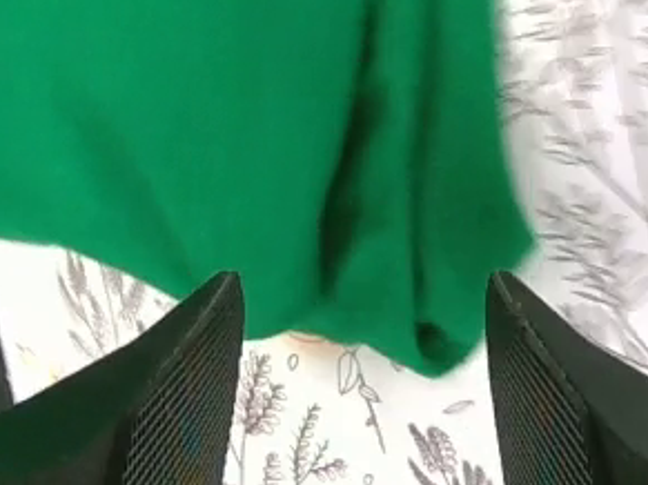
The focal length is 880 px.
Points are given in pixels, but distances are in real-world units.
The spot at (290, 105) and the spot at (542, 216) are 63 mm apart.
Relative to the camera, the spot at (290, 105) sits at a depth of 189 mm.
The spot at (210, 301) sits 130 mm from the camera.
